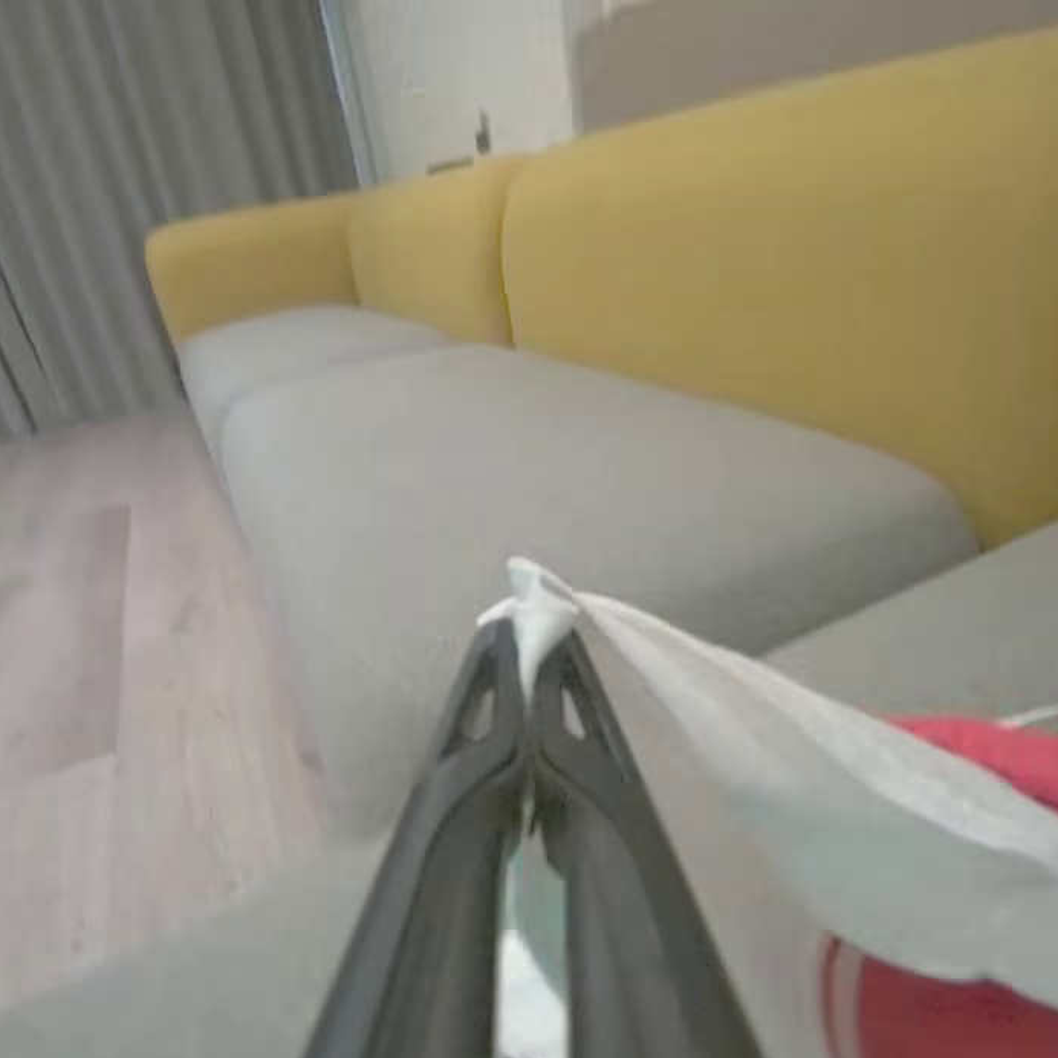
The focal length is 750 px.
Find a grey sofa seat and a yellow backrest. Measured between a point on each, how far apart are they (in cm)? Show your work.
Grey sofa seat: at (424, 464), depth ~ 77.5 cm
Yellow backrest: at (941, 249), depth ~ 64.8 cm
Offset across the image ~ 50.1 cm
Depth offset = 77.5 - 64.8 = 12.7 cm
Total distance = sqrt(offset across the image**2 + depth offset**2) = sqrt(50.1**2 + 12.7**2) = 51.7 cm
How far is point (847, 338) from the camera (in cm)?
76.4
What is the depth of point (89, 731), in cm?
108.2
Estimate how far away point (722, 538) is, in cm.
57.9
